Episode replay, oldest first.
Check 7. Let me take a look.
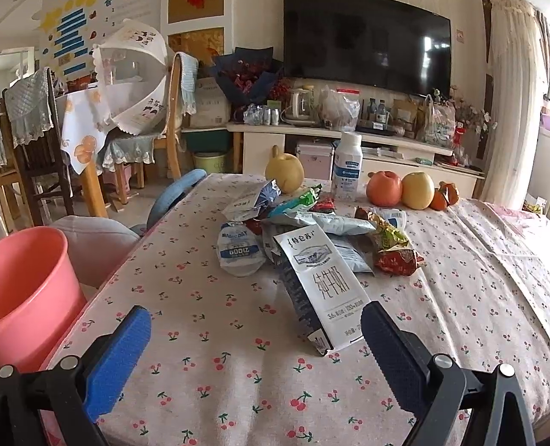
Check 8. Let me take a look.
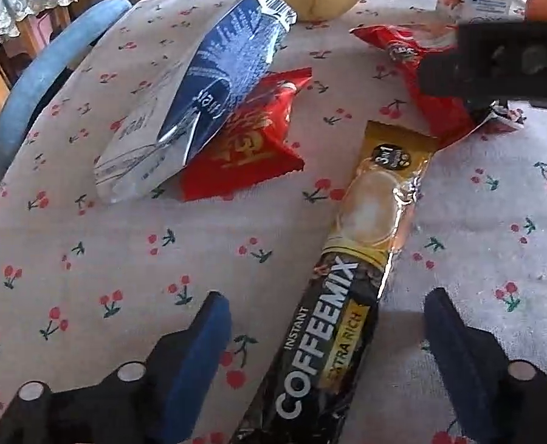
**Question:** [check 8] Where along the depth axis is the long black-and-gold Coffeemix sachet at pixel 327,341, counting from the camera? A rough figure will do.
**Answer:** 107mm

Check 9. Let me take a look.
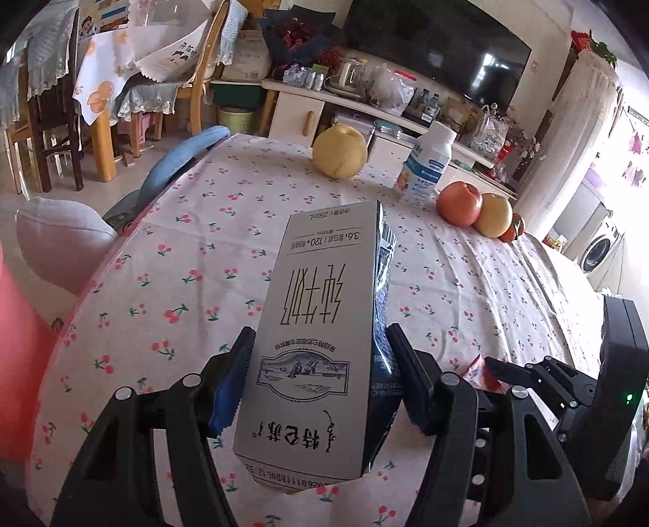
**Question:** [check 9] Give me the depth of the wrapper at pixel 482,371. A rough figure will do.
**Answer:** 175mm

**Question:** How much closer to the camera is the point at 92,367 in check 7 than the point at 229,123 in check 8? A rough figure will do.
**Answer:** 95mm

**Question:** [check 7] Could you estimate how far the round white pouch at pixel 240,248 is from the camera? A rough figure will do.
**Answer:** 315mm

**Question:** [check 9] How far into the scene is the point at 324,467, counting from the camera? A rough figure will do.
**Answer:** 63mm

